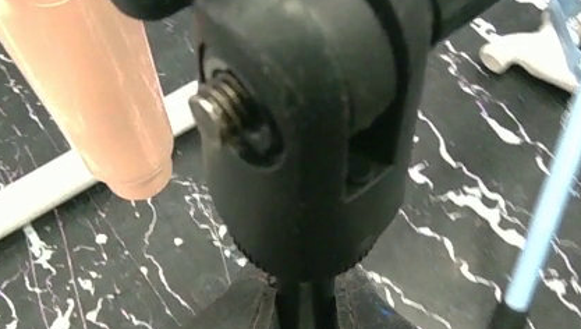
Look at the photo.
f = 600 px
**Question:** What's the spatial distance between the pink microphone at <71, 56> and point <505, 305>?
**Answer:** 27.0 cm

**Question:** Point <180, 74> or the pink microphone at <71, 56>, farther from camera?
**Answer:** Point <180, 74>

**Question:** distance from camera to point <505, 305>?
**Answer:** 32.4 cm

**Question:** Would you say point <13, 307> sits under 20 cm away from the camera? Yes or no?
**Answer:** No

